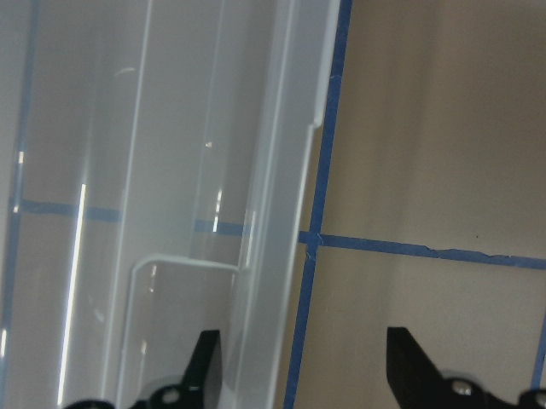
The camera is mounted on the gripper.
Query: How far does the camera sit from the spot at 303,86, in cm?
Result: About 30.1 cm.
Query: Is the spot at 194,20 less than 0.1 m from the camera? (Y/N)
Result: N.
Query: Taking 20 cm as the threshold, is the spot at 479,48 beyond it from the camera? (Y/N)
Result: Y.
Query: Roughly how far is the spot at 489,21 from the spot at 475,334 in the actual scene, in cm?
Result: roughly 27.8 cm
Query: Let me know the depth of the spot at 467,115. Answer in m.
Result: Maybe 0.344 m.
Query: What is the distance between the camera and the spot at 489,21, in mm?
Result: About 338 mm from the camera.
